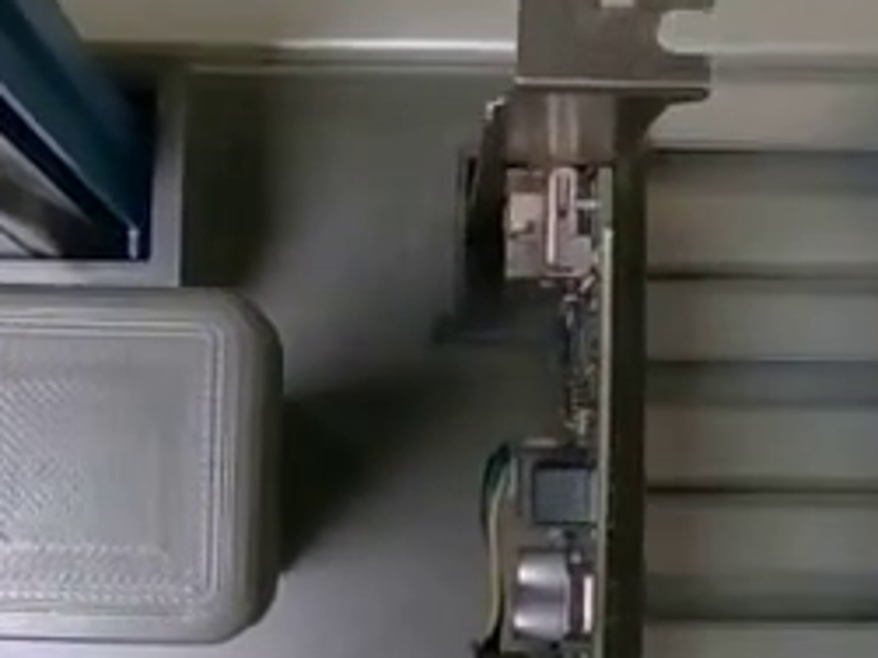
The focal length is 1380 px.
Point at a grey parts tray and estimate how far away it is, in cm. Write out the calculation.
Position in the image: (92, 505)
Opposite edges: (91, 637), (98, 291)
Span in pixels = √((98 − 91)² + (637 − 291)²) = 346 px
Real span ≈ 2.8 cm
Distance = focal length × real span ÷ span in pixels = 1380 × 2.8 ÷ 346 = 11.2 cm
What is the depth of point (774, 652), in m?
0.25
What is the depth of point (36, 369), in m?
0.11
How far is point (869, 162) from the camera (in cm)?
25.9
